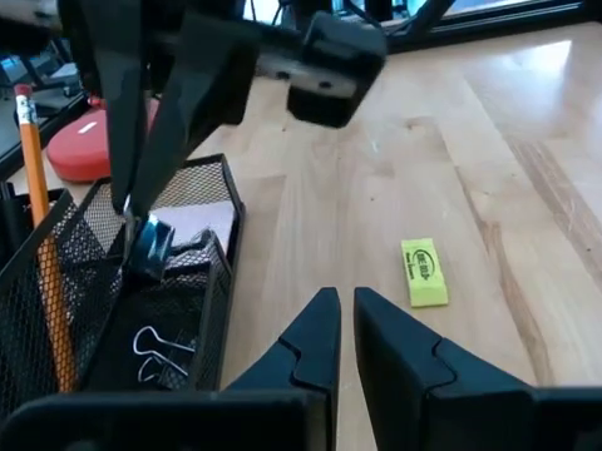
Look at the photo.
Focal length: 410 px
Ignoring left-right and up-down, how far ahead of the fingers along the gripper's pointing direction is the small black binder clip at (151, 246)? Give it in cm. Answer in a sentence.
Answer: The forward distance from the fingertips along the gripper's axis to the small black binder clip at (151, 246) is 5.0 centimetres.
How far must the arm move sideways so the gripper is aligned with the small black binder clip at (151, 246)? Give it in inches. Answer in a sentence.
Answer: The side offset from the fingertips to the small black binder clip at (151, 246) works out to 2.8 inches left.
